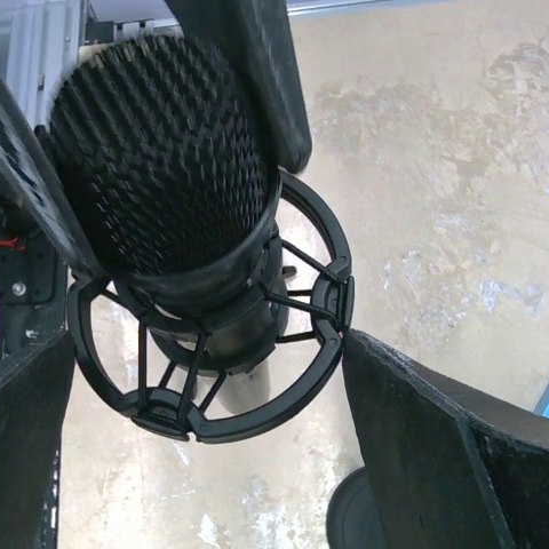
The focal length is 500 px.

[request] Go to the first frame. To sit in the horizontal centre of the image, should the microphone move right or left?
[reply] right
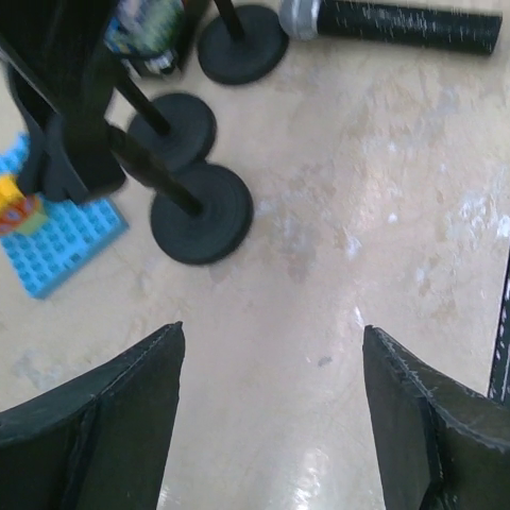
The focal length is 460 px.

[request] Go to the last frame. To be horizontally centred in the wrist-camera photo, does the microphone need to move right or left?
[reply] left
